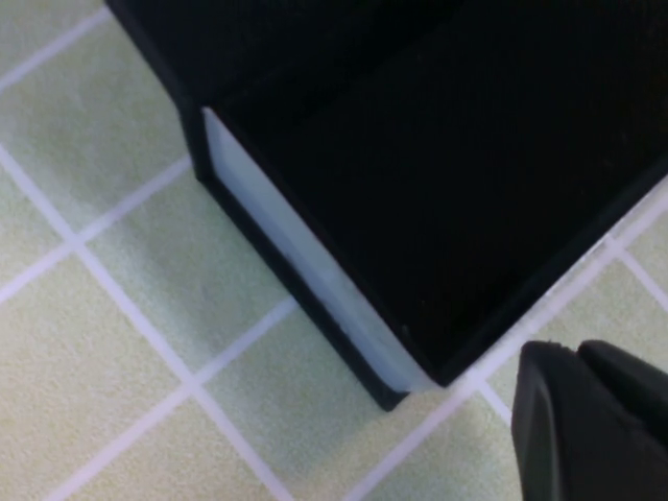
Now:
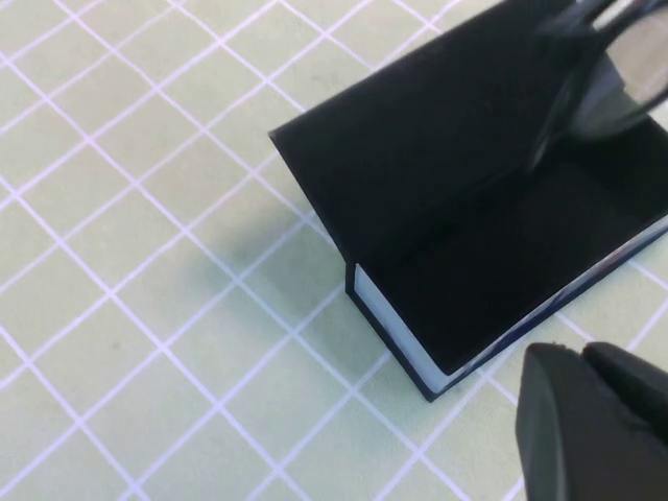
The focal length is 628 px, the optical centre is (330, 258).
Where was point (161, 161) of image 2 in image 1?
out of view
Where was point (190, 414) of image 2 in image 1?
out of view
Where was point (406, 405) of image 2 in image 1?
[305, 424]
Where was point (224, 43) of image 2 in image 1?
out of view
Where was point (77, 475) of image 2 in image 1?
out of view
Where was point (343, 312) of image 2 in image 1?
[196, 209]
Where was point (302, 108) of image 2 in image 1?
out of view
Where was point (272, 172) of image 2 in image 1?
out of view
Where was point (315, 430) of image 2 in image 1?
[94, 467]
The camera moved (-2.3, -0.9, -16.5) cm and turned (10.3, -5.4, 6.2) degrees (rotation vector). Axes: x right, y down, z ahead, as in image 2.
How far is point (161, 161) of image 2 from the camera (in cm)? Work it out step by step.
In image 1: out of view, so can't triangulate
Estimated depth ≈ 34.5 cm
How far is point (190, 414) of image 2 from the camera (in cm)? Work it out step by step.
In image 1: out of view, so can't triangulate
Estimated depth ≈ 29.1 cm
